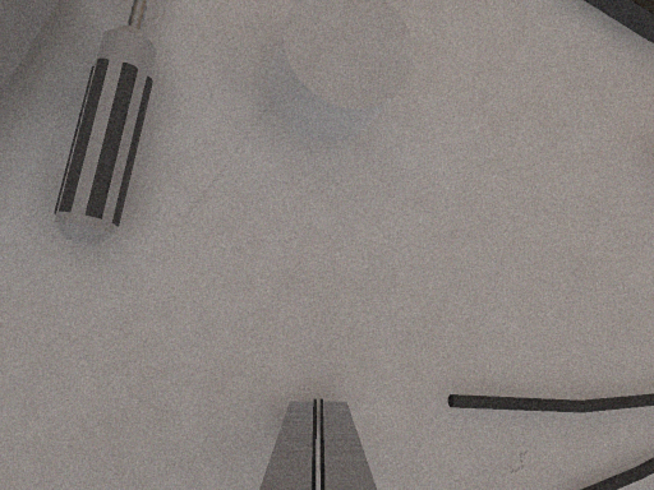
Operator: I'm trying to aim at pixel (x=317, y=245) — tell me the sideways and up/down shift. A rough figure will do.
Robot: Left: 0 cm, then up: 4 cm.
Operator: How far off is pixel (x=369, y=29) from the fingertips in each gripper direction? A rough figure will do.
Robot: Right: 1 cm, then up: 9 cm, then forward: 1 cm.
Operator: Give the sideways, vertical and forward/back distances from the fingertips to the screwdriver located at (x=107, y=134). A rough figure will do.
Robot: Left: 4 cm, then up: 6 cm, then back: 0 cm.
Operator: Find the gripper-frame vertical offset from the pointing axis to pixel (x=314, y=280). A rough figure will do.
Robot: Up: 3 cm.
